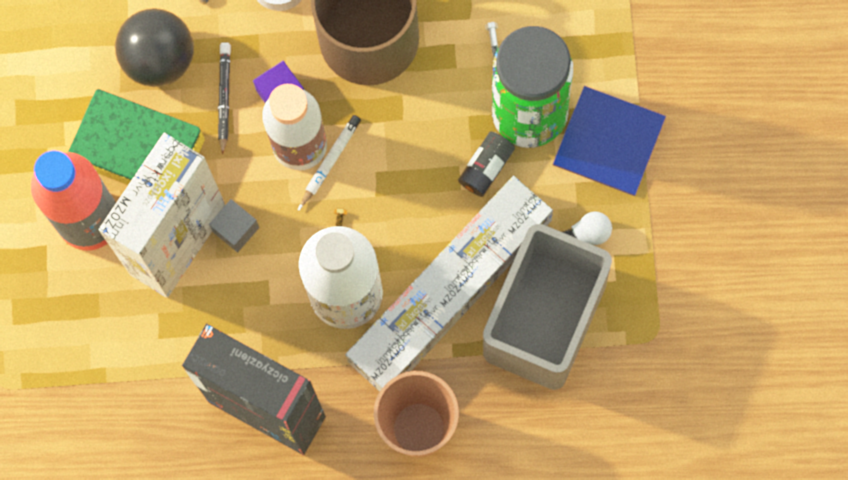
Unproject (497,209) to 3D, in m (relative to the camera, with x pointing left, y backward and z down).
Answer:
(-0.061, -1.905, -0.025)

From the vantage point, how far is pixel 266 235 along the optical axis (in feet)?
6.374

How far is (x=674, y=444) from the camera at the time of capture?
1.894m

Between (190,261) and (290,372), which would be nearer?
(290,372)

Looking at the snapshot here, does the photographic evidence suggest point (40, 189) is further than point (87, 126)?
No

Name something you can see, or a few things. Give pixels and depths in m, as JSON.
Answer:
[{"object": "box", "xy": [255, 389], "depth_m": 1.732}, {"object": "pen", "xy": [330, 159], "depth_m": 1.948}]

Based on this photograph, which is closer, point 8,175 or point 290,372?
point 290,372

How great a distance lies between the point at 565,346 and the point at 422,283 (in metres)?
0.131

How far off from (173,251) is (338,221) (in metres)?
0.152

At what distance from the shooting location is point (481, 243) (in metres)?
1.898

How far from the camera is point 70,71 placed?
198.1 centimetres

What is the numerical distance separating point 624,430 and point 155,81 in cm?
48.8

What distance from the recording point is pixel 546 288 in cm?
192.3

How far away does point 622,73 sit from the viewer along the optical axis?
1968 mm

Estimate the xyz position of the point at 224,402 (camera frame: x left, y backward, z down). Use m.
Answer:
(0.159, -1.832, 0.129)

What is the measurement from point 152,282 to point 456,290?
0.819 ft

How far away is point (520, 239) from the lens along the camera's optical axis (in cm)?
189.8

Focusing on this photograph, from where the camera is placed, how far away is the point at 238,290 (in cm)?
193.2
